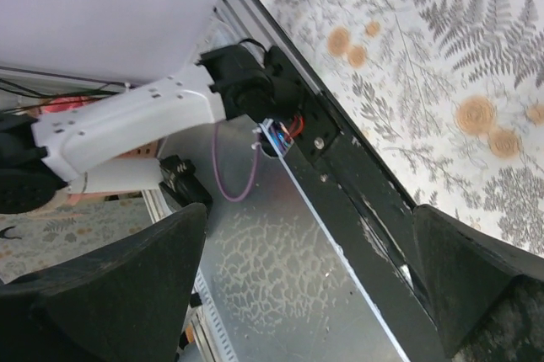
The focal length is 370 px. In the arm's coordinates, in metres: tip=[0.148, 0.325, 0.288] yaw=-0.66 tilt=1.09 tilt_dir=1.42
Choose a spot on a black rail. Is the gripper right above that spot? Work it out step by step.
Black rail: at (355, 202)
Going straight down, the gripper lands at: (512, 183)
Gap right in the image ~ -0.189 m
Gap up in the image ~ -0.029 m
Image right, in the arm's axes = (cos(yaw), sin(yaw)) = (cos(-0.66), sin(-0.66)) = (0.790, -0.613)
Image up, in the arm's axes = (-sin(yaw), cos(yaw)) = (0.613, 0.790)
Move = gap right * image right + gap up * image up = -0.189 * (0.790, -0.613) + (-0.029) * (0.613, 0.790) = (-0.167, 0.093) m
Target = tip + move = (0.148, 0.325) + (-0.167, 0.093) = (-0.019, 0.418) m
Length of the move = sqrt((-0.167)**2 + 0.093**2) = 0.191 m
Lined up (within 0.02 m)? 0.191 >= 0.02, so no
